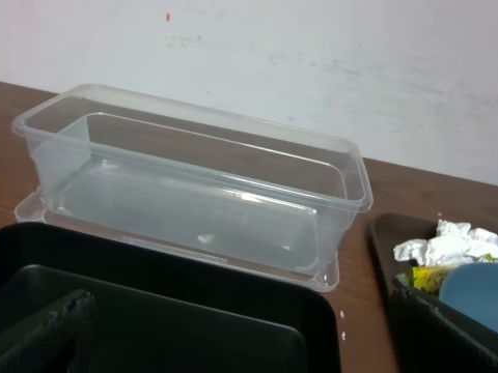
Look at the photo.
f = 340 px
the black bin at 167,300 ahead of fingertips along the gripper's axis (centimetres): 14.1
